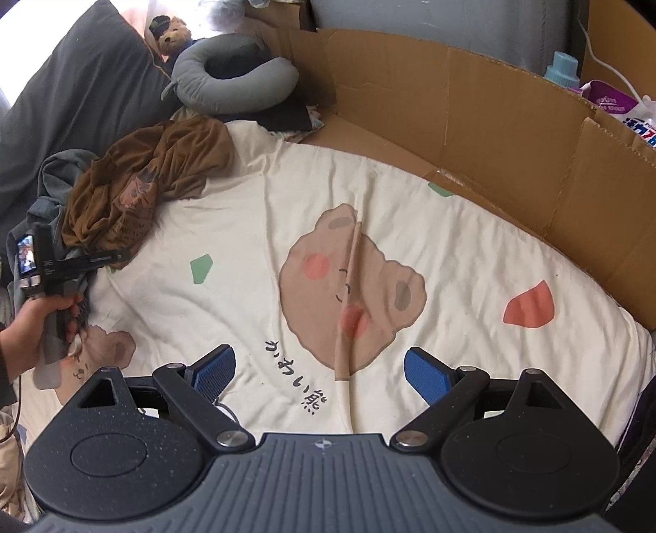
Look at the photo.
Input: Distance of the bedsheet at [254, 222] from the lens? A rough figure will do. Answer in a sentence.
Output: The z-distance from the camera to the bedsheet at [254, 222] is 462 mm.
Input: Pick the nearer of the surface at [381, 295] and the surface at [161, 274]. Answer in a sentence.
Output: Of the surface at [381, 295] and the surface at [161, 274], nearest the camera position is the surface at [381, 295].
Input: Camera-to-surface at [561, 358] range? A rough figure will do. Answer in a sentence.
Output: From the viewpoint of this photo, the surface at [561, 358] is 270 mm away.
